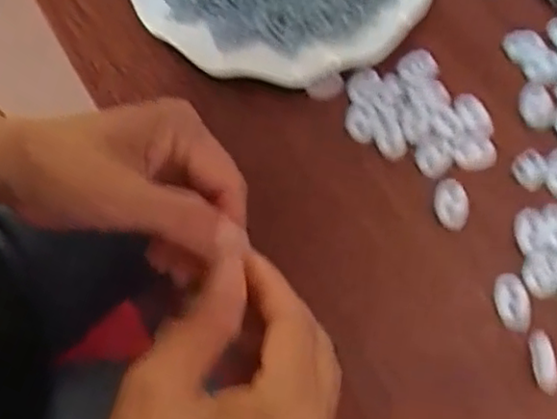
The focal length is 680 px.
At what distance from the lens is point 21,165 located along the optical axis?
28.0 cm

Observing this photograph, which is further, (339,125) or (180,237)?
(339,125)

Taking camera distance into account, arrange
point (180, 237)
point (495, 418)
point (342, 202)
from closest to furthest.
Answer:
point (180, 237)
point (495, 418)
point (342, 202)

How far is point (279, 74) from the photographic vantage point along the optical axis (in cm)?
37.6

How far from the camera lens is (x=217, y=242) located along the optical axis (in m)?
0.280

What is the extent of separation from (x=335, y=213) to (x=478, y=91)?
11.1 cm

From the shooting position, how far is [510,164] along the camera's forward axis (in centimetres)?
37.5

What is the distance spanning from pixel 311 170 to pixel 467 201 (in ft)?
0.277

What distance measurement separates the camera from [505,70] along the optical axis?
15.77 inches

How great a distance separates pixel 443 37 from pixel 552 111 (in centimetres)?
7.7

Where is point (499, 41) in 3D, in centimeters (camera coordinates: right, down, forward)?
(13.3, -10.1, 40.8)

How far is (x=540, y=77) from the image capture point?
15.59 inches

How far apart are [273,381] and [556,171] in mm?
210

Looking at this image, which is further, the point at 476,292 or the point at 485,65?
the point at 485,65

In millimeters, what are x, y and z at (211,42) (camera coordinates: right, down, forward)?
(-39, -96, 385)

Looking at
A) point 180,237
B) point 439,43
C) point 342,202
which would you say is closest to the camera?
point 180,237

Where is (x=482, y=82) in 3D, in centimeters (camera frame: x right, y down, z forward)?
(11.8, -7.4, 39.4)

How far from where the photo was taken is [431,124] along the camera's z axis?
378 millimetres

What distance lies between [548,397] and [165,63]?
271mm

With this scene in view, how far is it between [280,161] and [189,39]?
88 millimetres

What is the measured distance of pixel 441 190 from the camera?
36.1 cm

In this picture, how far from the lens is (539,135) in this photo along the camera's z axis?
37.9 centimetres
